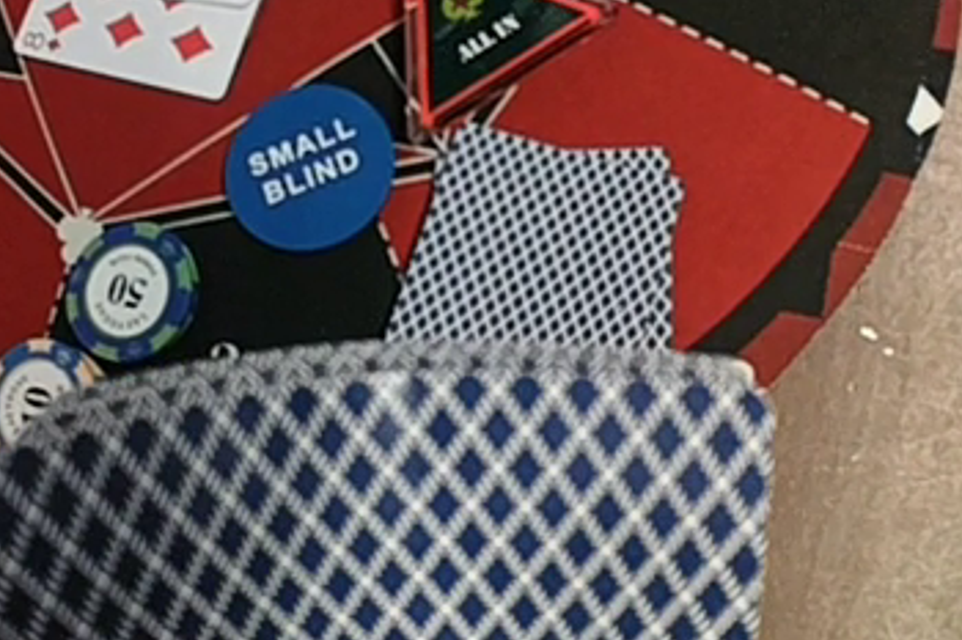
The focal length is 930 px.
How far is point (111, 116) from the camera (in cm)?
27.7
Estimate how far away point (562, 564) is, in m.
0.061
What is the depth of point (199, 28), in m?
0.278
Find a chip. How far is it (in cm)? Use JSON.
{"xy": [133, 281], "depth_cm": 25.0}
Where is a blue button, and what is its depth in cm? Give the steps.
Pixel: (309, 163)
Opposite edges: (237, 218), (384, 121)
Span in pixels = sqrt((384 - 237)^2 + (218 - 121)^2) = 176 px
Real span: about 4.9 cm
Distance from the camera = focal length * real span / span in pixels = 930 * 4.9 / 176 = 25.9 cm
